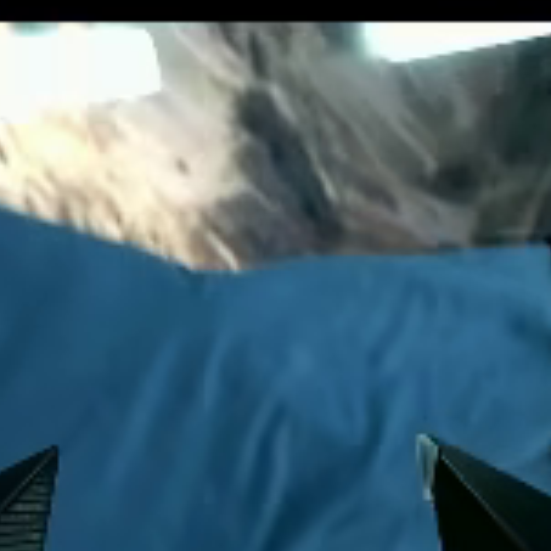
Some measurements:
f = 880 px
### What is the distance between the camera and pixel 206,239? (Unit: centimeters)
39.5 centimeters

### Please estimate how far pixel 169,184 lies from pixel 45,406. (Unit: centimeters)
10.9 centimeters

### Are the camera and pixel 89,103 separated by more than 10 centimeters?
yep

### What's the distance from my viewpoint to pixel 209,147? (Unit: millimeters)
395 millimeters

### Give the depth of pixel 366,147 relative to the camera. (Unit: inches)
18.0 inches

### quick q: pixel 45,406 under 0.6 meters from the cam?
yep

